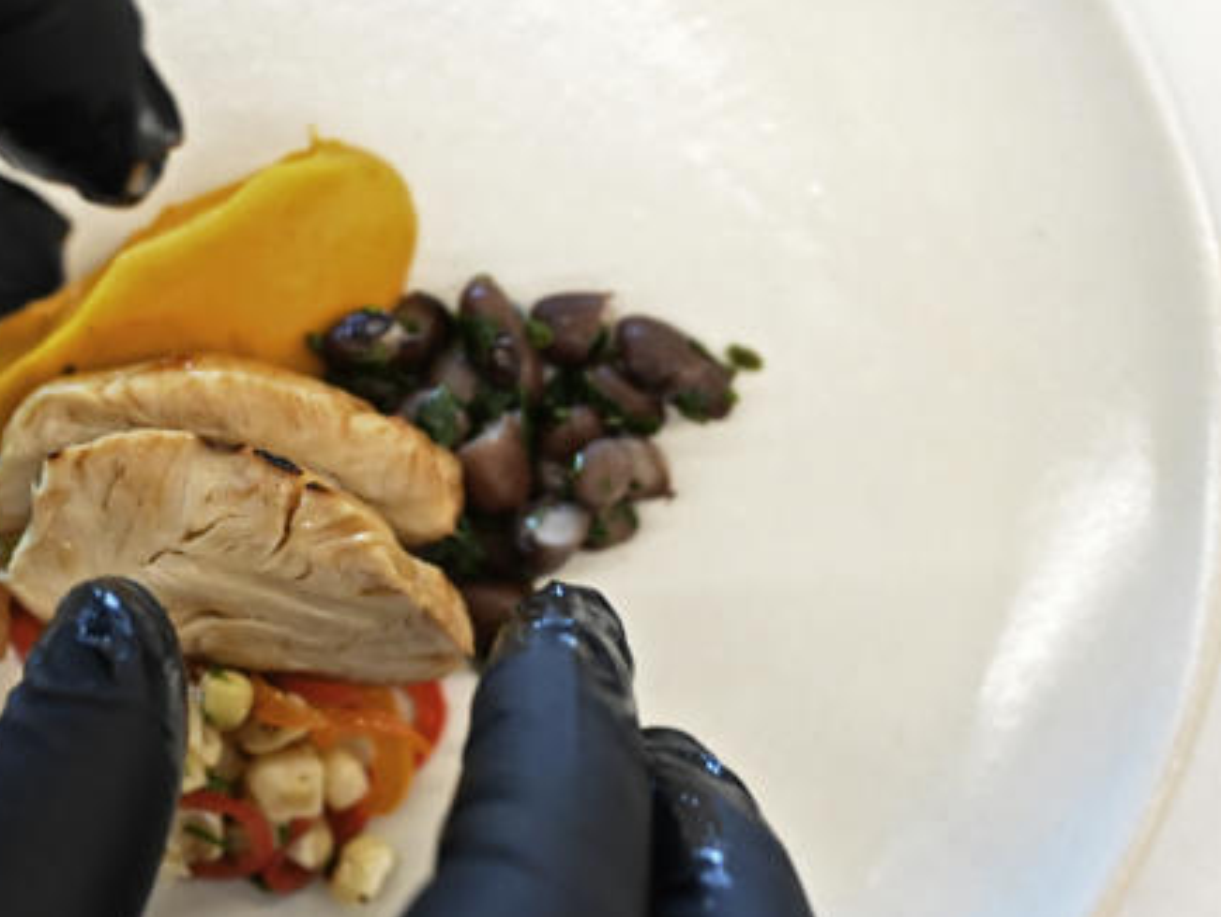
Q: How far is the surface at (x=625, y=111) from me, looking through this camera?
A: I'd say 12.8 in.
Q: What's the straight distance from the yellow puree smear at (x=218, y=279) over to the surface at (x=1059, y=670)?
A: roughly 5.1 in
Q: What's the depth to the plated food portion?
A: Maybe 11.6 in.
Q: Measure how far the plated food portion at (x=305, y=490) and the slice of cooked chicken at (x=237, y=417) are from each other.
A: Close to 0.6 in.
